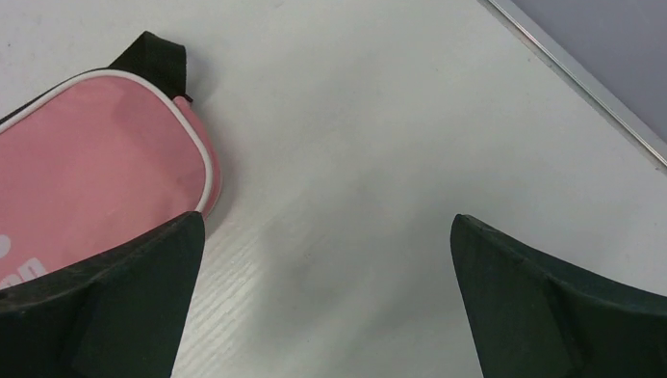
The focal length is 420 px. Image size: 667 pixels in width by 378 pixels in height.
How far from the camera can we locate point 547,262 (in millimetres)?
98

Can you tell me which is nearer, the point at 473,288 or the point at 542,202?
the point at 473,288

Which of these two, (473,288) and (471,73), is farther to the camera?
(471,73)

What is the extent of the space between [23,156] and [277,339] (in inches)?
6.69

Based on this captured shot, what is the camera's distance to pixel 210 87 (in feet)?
0.758

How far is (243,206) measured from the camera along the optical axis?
219 millimetres

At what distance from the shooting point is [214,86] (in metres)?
0.231

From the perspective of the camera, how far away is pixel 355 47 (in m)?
0.233

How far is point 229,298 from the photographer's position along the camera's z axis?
211mm

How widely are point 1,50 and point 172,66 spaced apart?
113mm

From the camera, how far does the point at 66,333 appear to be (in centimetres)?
7.4

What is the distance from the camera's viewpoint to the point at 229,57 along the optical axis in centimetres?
23.4

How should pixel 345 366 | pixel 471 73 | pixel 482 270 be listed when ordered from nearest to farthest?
pixel 482 270, pixel 345 366, pixel 471 73

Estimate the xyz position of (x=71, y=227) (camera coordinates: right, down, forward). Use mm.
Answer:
(-137, 20, 219)

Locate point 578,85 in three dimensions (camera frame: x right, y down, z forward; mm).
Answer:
(136, -58, 228)

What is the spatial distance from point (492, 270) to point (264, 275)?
0.129m

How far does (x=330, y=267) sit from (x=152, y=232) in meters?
0.108

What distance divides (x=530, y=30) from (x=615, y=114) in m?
0.065

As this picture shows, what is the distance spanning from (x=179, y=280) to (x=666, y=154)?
0.246 m

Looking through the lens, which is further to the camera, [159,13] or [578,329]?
[159,13]

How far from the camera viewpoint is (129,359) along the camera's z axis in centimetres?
9.7

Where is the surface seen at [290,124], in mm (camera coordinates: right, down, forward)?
(-23, -35, 226)

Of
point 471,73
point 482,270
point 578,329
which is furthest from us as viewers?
point 471,73
